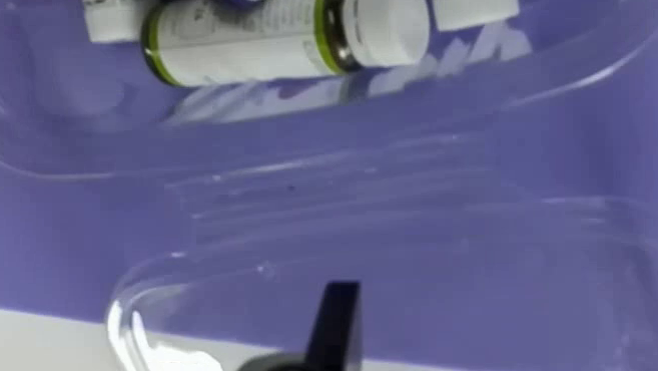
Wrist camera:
Q: Is point (415,25) set back farther from the camera than point (451,210)?
A: no
Q: Which sits further from the lens, point (3,277) or point (188,124)?
A: point (3,277)
Q: Can you see whether point (237,210) or point (651,335) is farther from the camera?
A: point (237,210)
Q: What is the distance between the camera and point (430,109) in millimetres? Digits only.
A: 219
